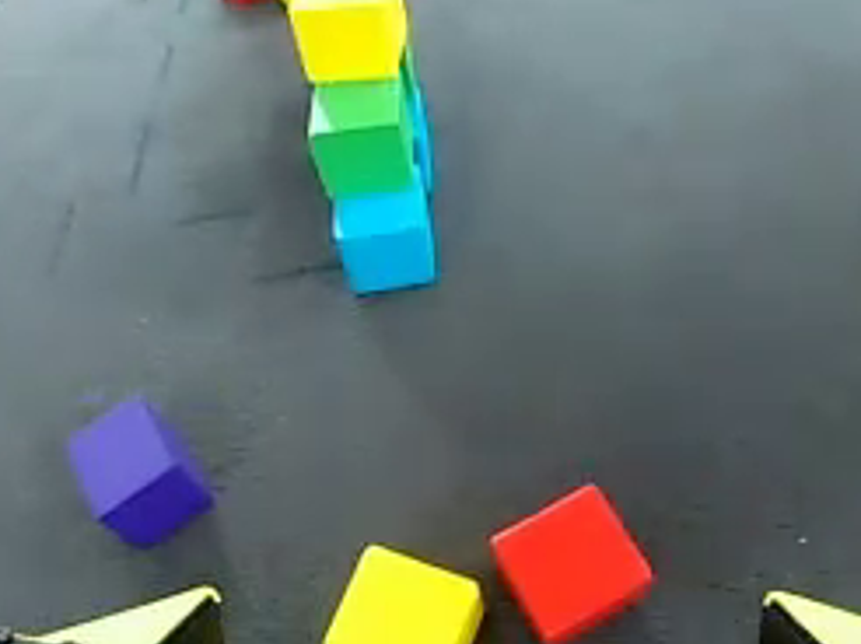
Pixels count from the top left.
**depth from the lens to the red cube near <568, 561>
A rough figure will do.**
18 centimeters

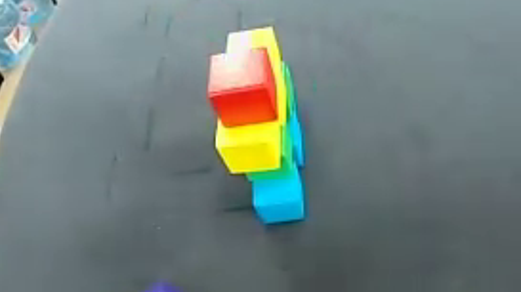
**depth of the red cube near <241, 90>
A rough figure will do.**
20 centimeters

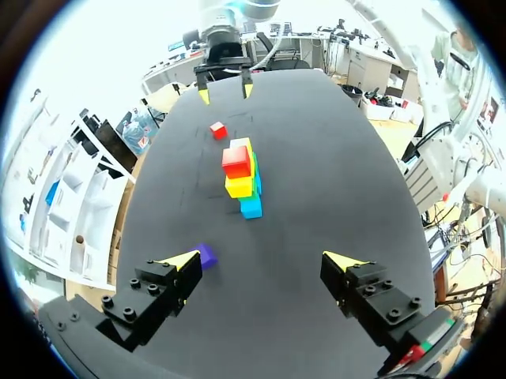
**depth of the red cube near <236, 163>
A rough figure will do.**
20 centimeters

